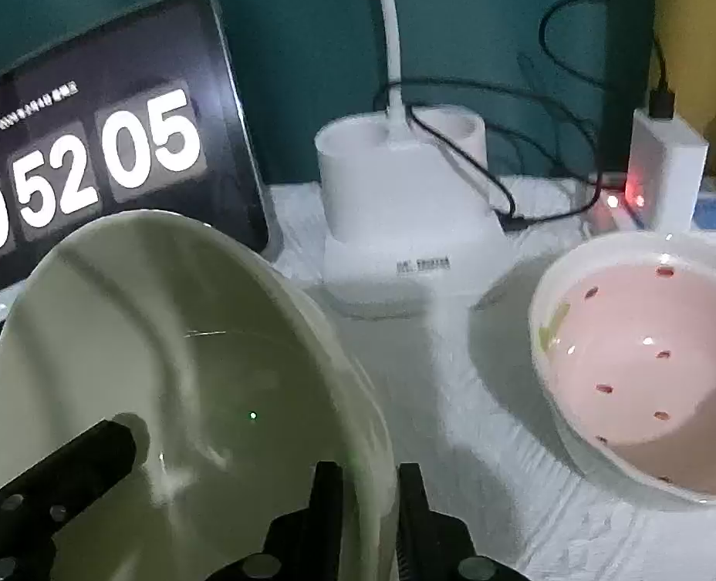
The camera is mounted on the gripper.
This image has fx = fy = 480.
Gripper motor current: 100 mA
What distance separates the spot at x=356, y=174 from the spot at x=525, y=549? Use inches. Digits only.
7.5
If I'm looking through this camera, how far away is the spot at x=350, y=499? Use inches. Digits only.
3.8
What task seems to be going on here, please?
Picking up or moving a green bowl.
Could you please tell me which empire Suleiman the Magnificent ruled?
Suleiman the Magnificent ruled the Ottoman Empire.
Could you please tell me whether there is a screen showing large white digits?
Yes, there is.
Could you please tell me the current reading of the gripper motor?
The gripper motor current is 100 mA.
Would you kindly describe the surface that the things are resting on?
They are resting on a white, slightly wrinkled covering.
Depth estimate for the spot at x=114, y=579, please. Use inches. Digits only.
4.6
